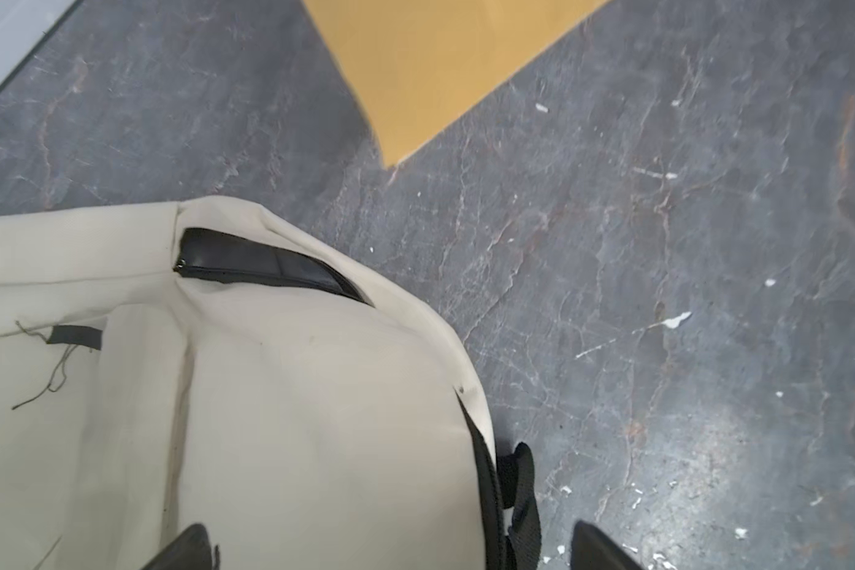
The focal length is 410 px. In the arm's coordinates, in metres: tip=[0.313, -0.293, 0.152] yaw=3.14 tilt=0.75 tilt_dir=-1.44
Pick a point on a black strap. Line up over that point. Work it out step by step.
Black strap: pixel (514, 466)
Where the gripper would land: (425, 474)
Offset right in the picture ≈ 0.047 m
Offset up in the picture ≈ 0.006 m
Picture right, in the arm's axes = (cos(yaw), sin(yaw)) = (cos(3.14), sin(3.14)) = (-1.000, 0.002)
Picture up, in the arm's axes = (-sin(yaw), cos(yaw)) = (-0.002, -1.000)
Move = offset right * picture right + offset up * picture up = 0.047 * (-1.000, 0.002) + 0.006 * (-0.002, -1.000) = (-0.047, -0.006) m
Goal = tip + move = (0.313, -0.293) + (-0.047, -0.006) = (0.266, -0.299) m
Distance to move = sqrt((-0.047)^2 + (-0.006)^2) = 0.047 m
Lined up before moving (within 0.02 m)? 0.047 >= 0.02, so no
